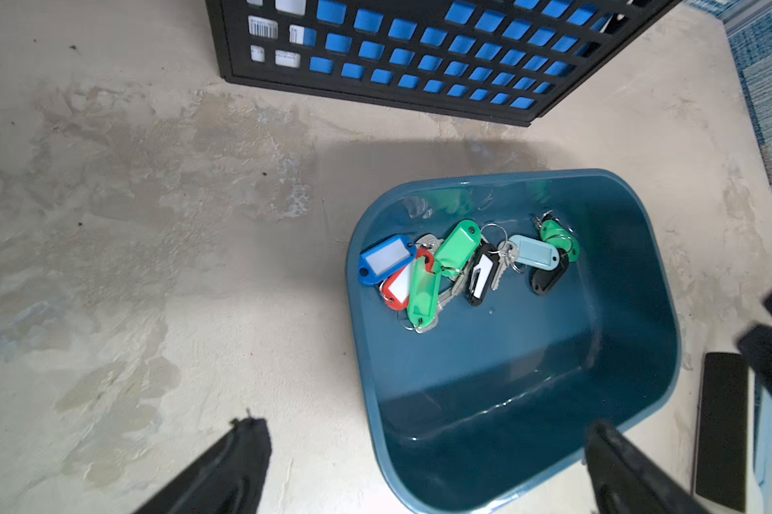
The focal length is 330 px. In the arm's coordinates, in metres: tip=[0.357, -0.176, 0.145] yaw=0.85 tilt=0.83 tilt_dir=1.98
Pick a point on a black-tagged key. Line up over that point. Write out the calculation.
Black-tagged key: at (544, 278)
Where the gripper would land: (371, 402)
Gap right in the image: about 0.166 m
Gap up in the image: about 0.074 m
Image right, in the arm's axes = (cos(yaw), sin(yaw)) = (cos(0.85), sin(0.85)) = (0.660, 0.751)
Image up, in the arm's axes = (-sin(yaw), cos(yaw)) = (-0.751, 0.660)
Move = gap right * image right + gap up * image up = 0.166 * (0.660, 0.751) + 0.074 * (-0.751, 0.660) = (0.054, 0.174) m
Target = tip + move = (0.357, -0.176) + (0.054, 0.174) = (0.411, -0.002) m
Distance to move = sqrt(0.054^2 + 0.174^2) = 0.182 m
Lined up to begin with (within 0.02 m)? 0.182 >= 0.02, so no
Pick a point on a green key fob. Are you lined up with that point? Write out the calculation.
Green key fob: at (462, 241)
Where the gripper would land: (371, 402)
Gap right in the image: about 0.079 m
Gap up in the image: about 0.092 m
Image right, in the arm's axes = (cos(yaw), sin(yaw)) = (cos(0.85), sin(0.85)) = (0.660, 0.751)
Image up, in the arm's axes = (-sin(yaw), cos(yaw)) = (-0.751, 0.660)
Move = gap right * image right + gap up * image up = 0.079 * (0.660, 0.751) + 0.092 * (-0.751, 0.660) = (-0.017, 0.120) m
Target = tip + move = (0.357, -0.176) + (-0.017, 0.120) = (0.340, -0.056) m
Distance to move = sqrt((-0.017)^2 + 0.120^2) = 0.121 m
Lined up (within 0.02 m)? 0.121 >= 0.02, so no
